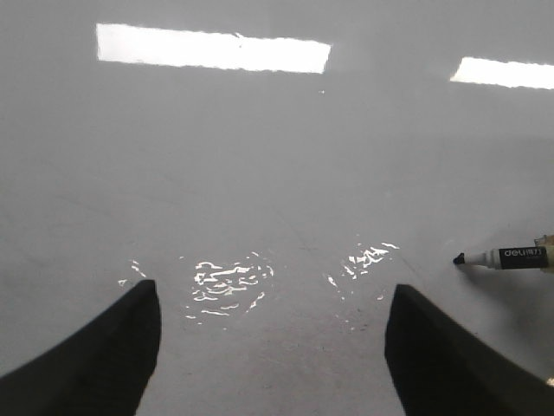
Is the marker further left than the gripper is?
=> no
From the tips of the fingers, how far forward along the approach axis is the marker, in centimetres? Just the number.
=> 13
